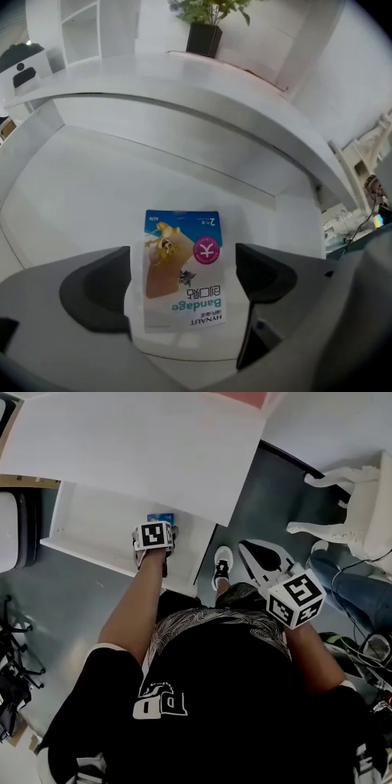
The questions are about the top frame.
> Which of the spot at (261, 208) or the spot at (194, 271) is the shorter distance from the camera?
The spot at (194, 271)
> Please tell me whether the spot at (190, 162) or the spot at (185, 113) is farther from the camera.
The spot at (190, 162)
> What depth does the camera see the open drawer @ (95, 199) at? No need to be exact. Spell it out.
Thirteen centimetres
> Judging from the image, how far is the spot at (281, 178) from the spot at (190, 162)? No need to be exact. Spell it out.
Fifteen centimetres
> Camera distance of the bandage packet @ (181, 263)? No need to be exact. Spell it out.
Eleven centimetres
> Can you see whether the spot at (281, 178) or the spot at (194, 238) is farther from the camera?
The spot at (281, 178)
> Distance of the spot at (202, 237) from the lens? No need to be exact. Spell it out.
Thirteen centimetres
